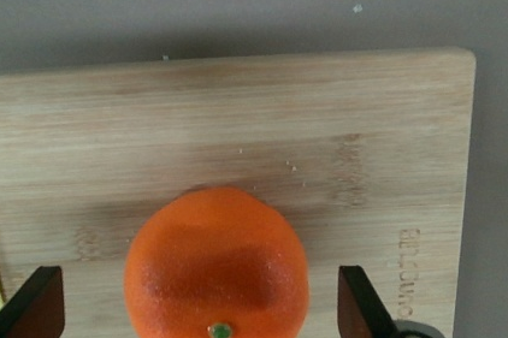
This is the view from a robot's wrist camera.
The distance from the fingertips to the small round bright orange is 0.007 metres.
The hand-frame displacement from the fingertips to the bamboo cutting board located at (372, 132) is 0.073 metres right, 0.044 metres up and 0.048 metres forward.
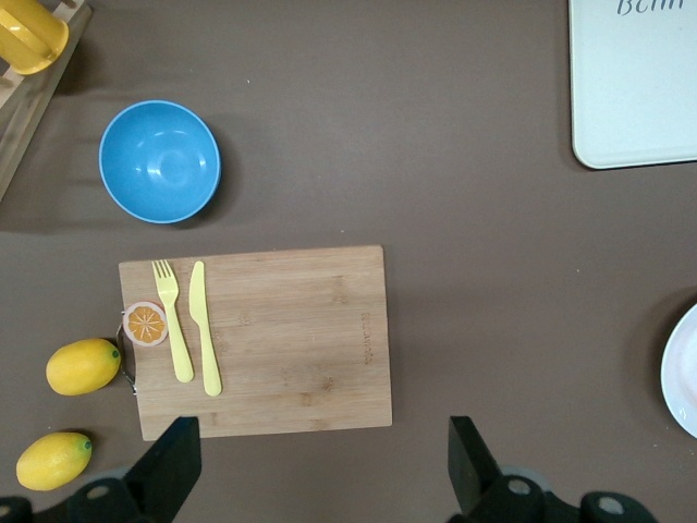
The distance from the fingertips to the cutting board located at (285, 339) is 0.380 metres.
